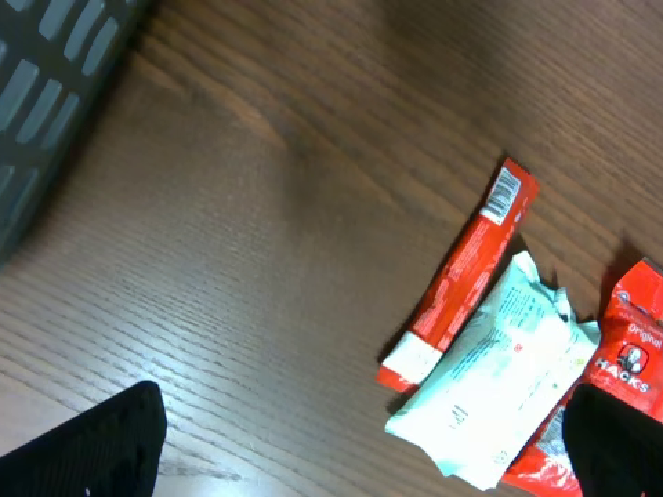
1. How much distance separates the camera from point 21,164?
7.2 inches
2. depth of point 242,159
10.1 inches
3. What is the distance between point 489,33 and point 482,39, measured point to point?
0.2 inches
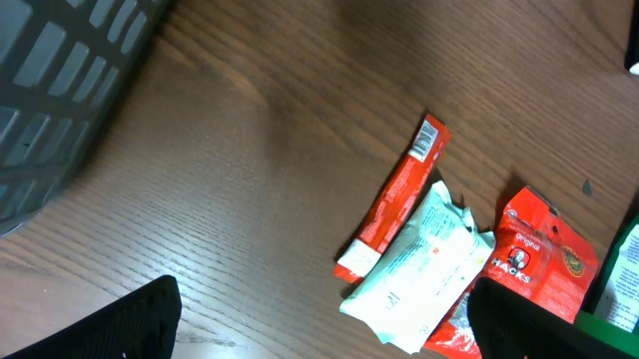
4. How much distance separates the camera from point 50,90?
5.4 inches
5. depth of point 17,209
6.5 inches
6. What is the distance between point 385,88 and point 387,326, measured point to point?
7.8 inches
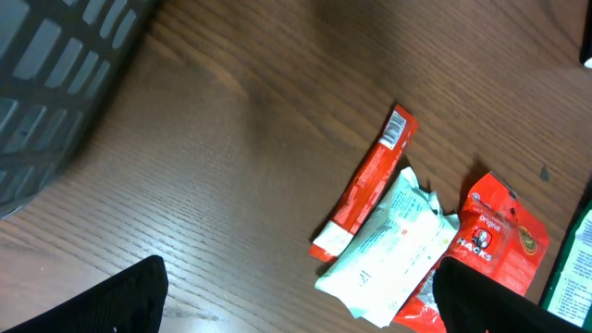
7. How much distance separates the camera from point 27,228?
9.0 inches
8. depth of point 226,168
10.0 inches
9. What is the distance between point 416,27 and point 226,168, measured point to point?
8.6 inches
